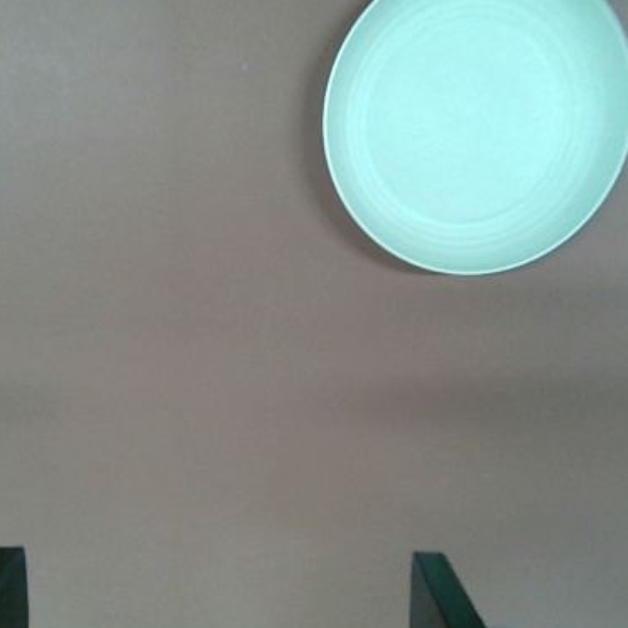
the pale green plate at (481, 108) lateral side relative to the gripper: right
Fingers up or down in cam image for the pale green plate at (481, 108): up
the pale green plate at (481, 108) forward offset from fingertips along the approach axis (mm): 340
